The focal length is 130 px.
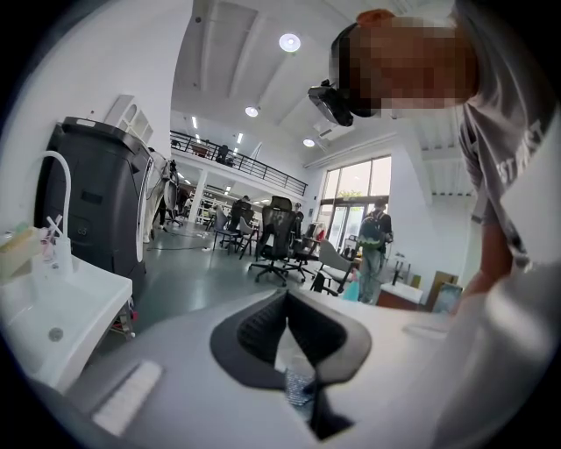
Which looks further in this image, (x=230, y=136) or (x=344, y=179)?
(x=230, y=136)

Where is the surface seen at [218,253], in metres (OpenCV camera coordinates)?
(-1.285, 0.599, 2.395)

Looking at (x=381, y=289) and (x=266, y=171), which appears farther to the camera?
(x=266, y=171)

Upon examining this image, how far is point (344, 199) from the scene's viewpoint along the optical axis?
5.611 meters

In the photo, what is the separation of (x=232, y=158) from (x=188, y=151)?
2197 mm

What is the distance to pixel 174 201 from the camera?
180.8 cm

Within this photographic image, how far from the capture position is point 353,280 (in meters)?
0.688

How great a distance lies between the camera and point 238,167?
610.2 cm

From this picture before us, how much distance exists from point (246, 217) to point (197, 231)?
78.75 inches

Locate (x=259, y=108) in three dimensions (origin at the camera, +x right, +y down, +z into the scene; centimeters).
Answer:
(-112.8, -534.4, 490.5)

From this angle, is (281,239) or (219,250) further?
(219,250)

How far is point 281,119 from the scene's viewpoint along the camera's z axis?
5.703 metres

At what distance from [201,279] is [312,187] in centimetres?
705.3

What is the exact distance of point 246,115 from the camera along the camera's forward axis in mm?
5553

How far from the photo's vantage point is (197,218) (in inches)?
226.47

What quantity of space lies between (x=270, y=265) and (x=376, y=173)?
5316 millimetres

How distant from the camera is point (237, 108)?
16.999ft

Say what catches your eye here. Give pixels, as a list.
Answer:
- tall grey machine (95, 203)
- faucet (67, 193)
